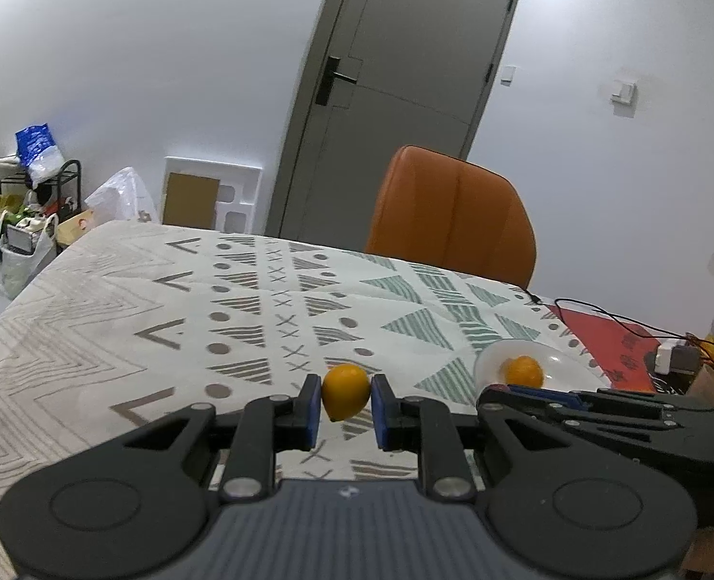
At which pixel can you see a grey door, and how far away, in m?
[400,97], 1.476 m

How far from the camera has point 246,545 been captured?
1.68 inches

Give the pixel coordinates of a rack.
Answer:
(70, 165)

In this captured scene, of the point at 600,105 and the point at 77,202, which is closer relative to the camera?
the point at 600,105

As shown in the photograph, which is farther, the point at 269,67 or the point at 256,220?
the point at 256,220

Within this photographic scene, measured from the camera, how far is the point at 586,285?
3.216 feet

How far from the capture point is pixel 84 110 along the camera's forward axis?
1.142 metres

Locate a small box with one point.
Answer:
[674,357]

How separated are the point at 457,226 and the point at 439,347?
0.536m

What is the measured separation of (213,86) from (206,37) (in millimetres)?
245

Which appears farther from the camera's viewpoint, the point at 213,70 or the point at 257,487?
the point at 213,70

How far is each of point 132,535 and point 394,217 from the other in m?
0.678

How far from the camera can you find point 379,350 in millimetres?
328

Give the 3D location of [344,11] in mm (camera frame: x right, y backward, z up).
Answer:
(-44, -1212, 1216)

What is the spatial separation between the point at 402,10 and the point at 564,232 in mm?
1194

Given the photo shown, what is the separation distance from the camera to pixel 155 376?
0.722 feet

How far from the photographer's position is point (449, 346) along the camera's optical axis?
0.367 meters

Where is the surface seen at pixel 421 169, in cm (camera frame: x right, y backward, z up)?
(14.0, -73.1, 25.8)

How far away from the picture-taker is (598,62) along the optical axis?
86.5cm

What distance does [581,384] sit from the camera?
0.331 meters

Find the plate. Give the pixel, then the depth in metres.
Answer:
(563,362), 0.346 metres

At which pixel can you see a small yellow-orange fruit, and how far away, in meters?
(345, 393), 0.137 meters
